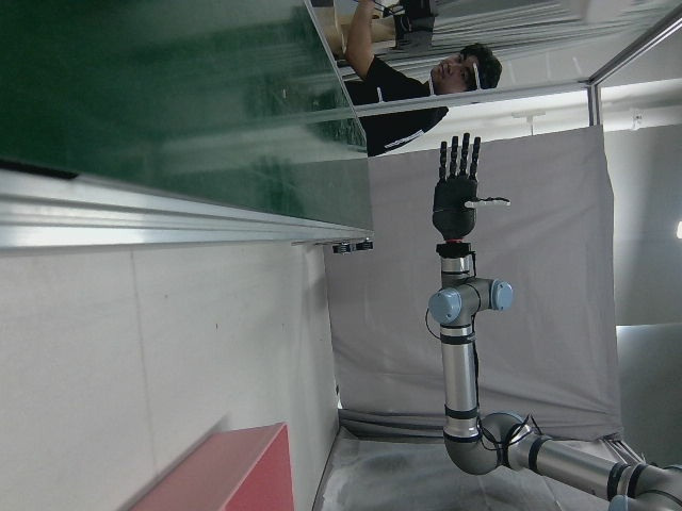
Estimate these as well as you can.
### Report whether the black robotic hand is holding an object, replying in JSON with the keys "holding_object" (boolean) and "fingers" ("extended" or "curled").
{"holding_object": false, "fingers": "extended"}

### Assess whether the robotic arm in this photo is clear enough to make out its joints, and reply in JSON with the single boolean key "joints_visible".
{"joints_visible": true}

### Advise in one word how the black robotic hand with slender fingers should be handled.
Gently

### How far is the person near 390,85 away from the point at 60,227? Answer in m.
Approximately 1.85 metres.

### Is distance camera to the point at 29,390 smaller than 0.5 metres?
yes

### Verify: the point at 448,87 has smaller depth from the camera than the point at 550,409.
no

### For this image, determine the depth of the person near 390,85. Answer in m.
That's 1.86 metres.

